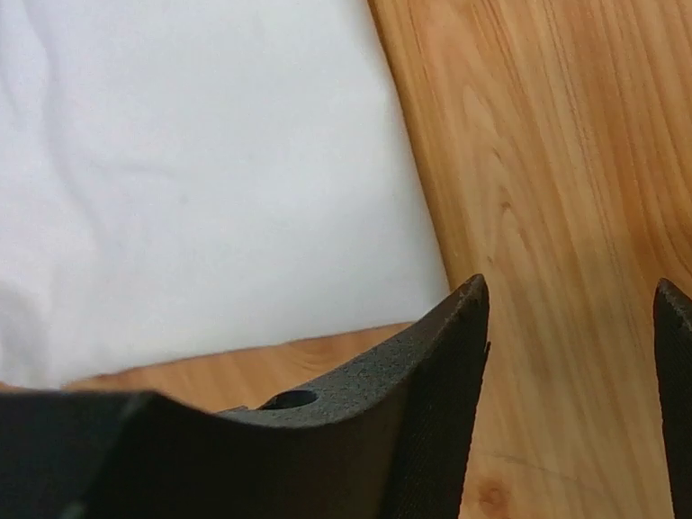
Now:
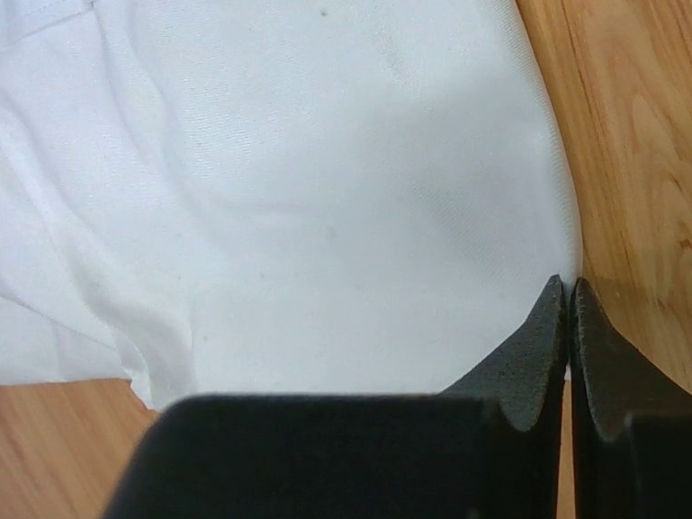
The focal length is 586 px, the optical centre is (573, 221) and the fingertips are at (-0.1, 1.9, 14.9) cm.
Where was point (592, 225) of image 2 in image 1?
[434, 194]
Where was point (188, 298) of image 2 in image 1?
[50, 267]
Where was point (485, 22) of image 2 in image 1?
[335, 4]
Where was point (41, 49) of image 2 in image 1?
out of view
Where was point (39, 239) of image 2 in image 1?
out of view
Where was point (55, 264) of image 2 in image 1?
out of view
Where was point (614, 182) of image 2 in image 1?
[450, 156]
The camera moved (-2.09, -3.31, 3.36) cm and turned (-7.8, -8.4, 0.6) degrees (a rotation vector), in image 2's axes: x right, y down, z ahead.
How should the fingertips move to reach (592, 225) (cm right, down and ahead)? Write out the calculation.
In image 1: (434, 194)
Lens distortion: small
With the camera's turn undone = (434, 194) rotated by (7.8, 8.4, -0.6) degrees = (520, 116)
Parallax in y = 116 - 225 = -109 px
Pixels from centre = 116 - 221 = -105 px
Depth = (focal length × move down - pixels from centre × move ahead) / parallax = (586 × (-3.31) - (-105) × 3.36) / (-109) = (-1939.66 - (-352.8)) / (-109) = -1586.86 / (-109) = 14.6 cm
Right of the camera = (x - centre x) × depth / focal length = (592 - 573) × 14.6 / 586 = 0.5 cm
Down from the camera = (y - centre y) × depth / focal length = (225 - 221) × 14.6 / 586 = 0.1 cm
Offset = (right, down, depth) - fingertips = (0.5, 0.1, 14.6) - (-0.1, 1.9, 14.9) = (0.6, -1.8, -0.3) cm
Would the fingertips close on that exact spot? maybe
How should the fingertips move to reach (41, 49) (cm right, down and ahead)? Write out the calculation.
In image 1: out of view, so can't triangulate
Depth by eye ≈ 20.3 cm
Right of the camera ≈ -18.7 cm
Down from the camera ≈ -6.1 cm
Offset = (right, down, depth) - fingertips = (-18.7, -6.1, 20.3) - (-0.1, 1.9, 14.9) = (-18.6, -8.0, 5.4) cm
Would the fingertips close on that exact spot? no
